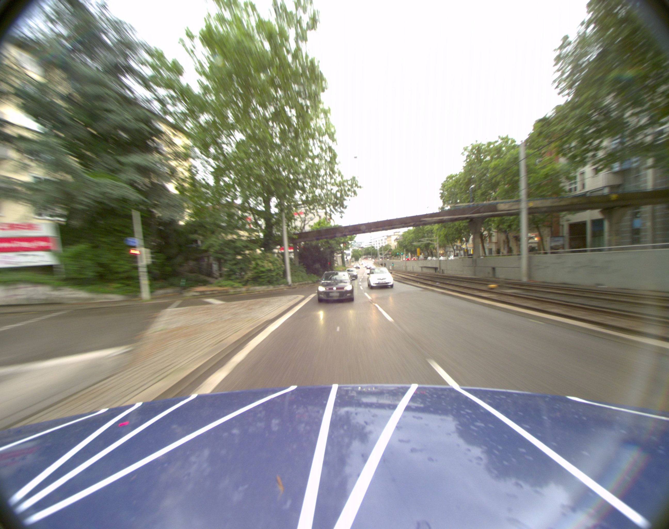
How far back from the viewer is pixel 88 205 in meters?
12.4

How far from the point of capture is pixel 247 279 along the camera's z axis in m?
18.1

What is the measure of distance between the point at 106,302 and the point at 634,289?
26194 millimetres

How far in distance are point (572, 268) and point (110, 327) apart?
21.3 metres

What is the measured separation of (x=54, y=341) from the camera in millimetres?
6064

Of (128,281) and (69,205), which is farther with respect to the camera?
(128,281)

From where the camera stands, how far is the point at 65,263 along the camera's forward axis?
12.1m

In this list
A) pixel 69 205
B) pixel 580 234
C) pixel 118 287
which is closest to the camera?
pixel 69 205

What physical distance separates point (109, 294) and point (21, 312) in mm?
3059

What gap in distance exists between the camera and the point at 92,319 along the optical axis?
901cm

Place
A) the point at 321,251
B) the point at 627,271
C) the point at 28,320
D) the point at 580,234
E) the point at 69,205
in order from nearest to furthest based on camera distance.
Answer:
the point at 28,320, the point at 627,271, the point at 69,205, the point at 321,251, the point at 580,234

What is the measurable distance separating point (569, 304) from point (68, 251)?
75.8ft

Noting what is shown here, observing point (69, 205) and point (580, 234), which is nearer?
point (69, 205)

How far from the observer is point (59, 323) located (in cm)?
832

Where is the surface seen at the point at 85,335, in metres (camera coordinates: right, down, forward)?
(-7.03, 1.92, 6.58)

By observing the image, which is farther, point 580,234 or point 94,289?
point 580,234

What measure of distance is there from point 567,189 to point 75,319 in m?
50.4

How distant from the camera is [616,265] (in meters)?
11.0

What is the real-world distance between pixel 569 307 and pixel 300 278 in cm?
1841

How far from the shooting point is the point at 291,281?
20.9 metres

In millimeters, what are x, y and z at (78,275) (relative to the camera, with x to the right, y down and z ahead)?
(-13599, 453, 12430)

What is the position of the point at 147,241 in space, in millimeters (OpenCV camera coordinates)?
(-12501, -1691, 15602)

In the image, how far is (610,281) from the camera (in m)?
11.3
